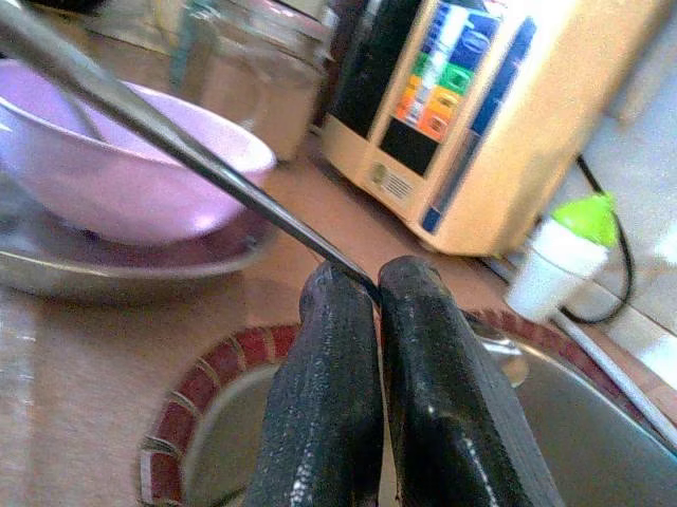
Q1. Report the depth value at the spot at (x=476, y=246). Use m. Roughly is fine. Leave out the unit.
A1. 0.37

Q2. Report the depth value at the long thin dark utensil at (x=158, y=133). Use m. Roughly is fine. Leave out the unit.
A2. 0.06

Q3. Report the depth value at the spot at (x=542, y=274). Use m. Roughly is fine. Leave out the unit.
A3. 0.34

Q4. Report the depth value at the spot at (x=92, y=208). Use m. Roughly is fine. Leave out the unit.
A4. 0.19

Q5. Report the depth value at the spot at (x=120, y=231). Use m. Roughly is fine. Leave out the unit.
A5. 0.20

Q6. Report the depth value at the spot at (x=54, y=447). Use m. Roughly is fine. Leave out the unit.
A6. 0.13

